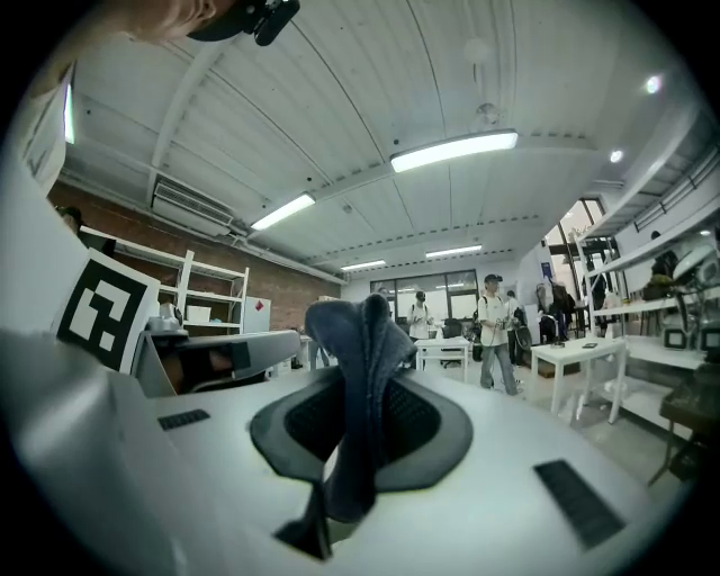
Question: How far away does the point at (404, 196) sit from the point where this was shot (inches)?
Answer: 91.7 in.

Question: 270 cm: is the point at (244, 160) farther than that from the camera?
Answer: No.

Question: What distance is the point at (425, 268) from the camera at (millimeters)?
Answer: 4992 mm.

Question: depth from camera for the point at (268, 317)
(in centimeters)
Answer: 297.0 cm.

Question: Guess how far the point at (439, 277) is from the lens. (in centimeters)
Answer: 479.9 cm.

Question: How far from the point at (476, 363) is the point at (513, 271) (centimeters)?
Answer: 276.1 cm.

